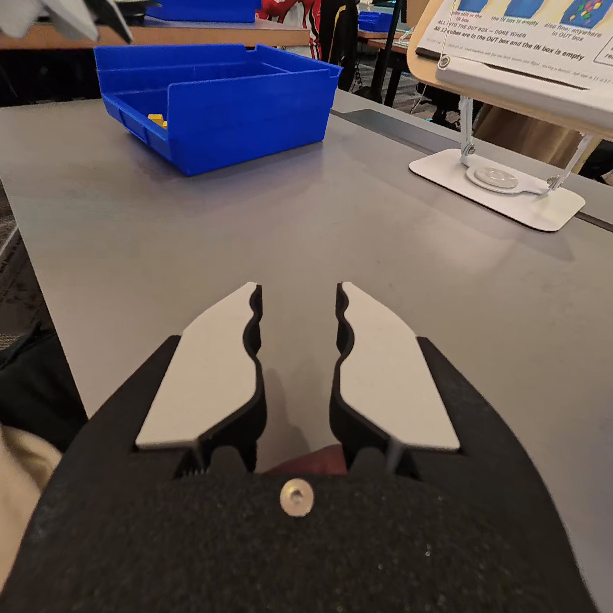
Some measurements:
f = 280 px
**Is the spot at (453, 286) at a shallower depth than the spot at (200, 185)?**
Yes

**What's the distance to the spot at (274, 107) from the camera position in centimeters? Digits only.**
38.1

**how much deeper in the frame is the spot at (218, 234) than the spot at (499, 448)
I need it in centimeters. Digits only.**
23.0

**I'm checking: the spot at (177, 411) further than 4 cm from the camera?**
Yes

